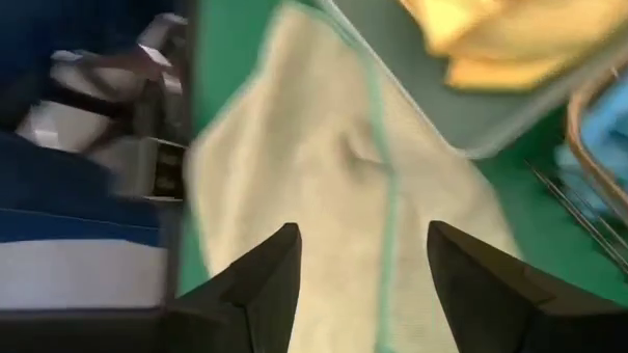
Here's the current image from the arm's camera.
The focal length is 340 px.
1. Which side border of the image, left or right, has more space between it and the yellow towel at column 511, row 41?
left
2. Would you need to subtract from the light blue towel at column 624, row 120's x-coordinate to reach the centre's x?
yes
